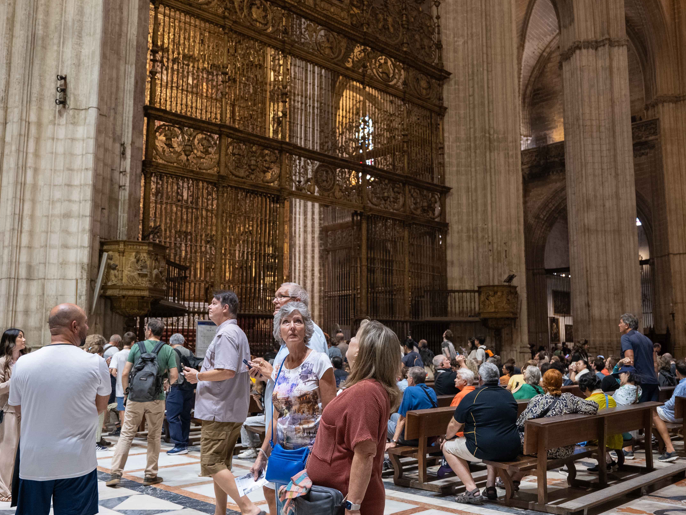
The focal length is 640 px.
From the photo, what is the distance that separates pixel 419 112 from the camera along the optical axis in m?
16.9

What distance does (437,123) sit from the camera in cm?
1739

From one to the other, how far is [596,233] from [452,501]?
1701cm

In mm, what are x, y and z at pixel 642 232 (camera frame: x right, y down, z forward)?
(15292, -1276, 32447)

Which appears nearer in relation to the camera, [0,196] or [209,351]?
[209,351]

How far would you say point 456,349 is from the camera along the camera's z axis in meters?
16.0

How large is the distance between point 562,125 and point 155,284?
89.6ft

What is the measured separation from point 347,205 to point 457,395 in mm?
8537

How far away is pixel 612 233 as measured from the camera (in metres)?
20.6

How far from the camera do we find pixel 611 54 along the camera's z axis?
2137 centimetres

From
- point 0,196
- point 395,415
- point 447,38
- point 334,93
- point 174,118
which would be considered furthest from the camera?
point 447,38

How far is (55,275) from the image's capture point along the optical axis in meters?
8.98

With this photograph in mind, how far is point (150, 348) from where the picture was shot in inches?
249

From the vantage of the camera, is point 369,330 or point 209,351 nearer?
point 369,330

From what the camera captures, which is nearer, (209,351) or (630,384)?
(209,351)

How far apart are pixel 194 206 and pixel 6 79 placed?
3.63 m

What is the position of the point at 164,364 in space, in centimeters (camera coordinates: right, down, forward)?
(-175, 105, 626)

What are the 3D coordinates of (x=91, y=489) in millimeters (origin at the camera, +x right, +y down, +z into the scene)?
(-1198, 1104, 3039)

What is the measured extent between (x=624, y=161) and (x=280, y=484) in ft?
67.7

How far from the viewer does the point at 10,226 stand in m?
8.94

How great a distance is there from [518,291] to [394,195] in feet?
13.3

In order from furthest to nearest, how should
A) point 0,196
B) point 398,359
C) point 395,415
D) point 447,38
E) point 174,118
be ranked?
point 447,38
point 174,118
point 0,196
point 395,415
point 398,359

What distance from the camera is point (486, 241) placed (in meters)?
16.8
